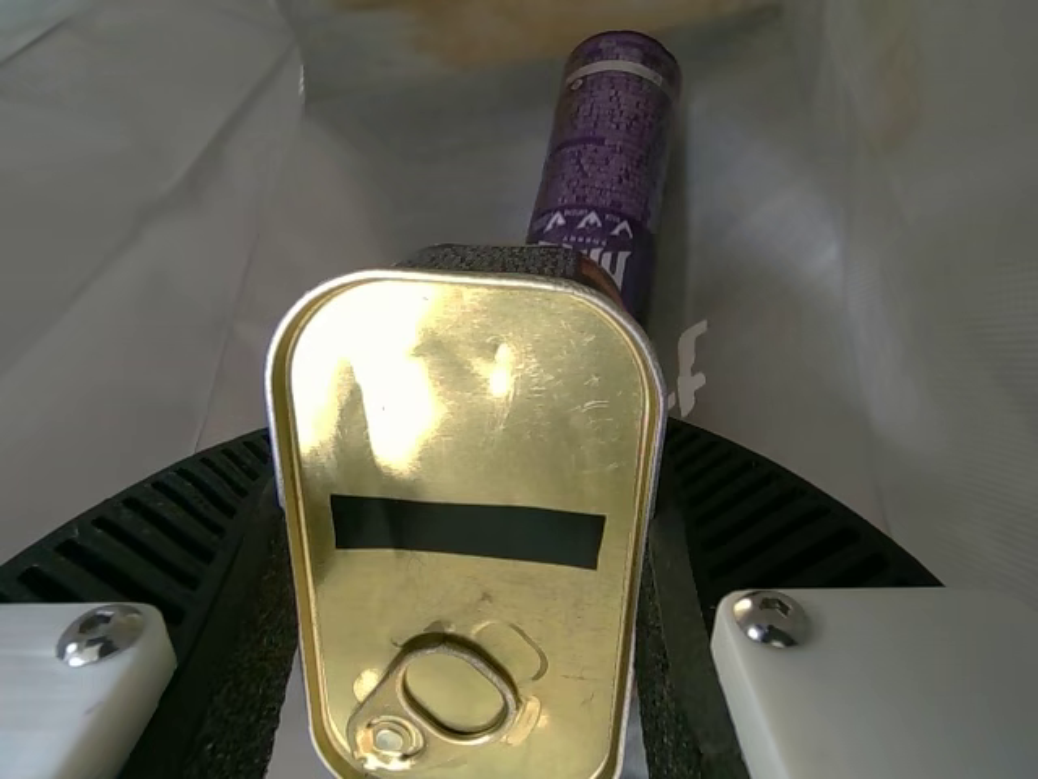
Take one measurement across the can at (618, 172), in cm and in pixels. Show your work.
Actual size ~ 4.9 cm
Edges: (546, 161), (664, 180)
Size in pixels = sqrt((664 - 546)**2 + (180 - 161)**2) = 120 px
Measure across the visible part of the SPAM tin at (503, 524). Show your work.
Actual size ~ 5.3 cm
Edges: (287, 524), (647, 524)
Size in pixels = 647 - 287 = 360 px
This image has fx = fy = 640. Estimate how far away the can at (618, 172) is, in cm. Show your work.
Distance from the camera = focal length * actual size / size in pixels = 640 * 4.9 / 120 = 26.1 cm
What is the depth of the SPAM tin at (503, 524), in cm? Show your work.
Distance from the camera = focal length * actual size / size in pixels = 640 * 5.3 / 360 = 9.4 cm
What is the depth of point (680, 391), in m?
0.27
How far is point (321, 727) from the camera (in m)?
0.10
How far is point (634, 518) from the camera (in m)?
0.09
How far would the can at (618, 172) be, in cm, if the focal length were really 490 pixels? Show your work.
Distance from the camera = focal length * actual size / size in pixels = 490 * 4.9 / 120 = 20.0 cm
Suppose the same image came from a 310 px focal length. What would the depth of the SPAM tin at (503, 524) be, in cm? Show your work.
Distance from the camera = focal length * actual size / size in pixels = 310 * 5.3 / 360 = 4.6 cm
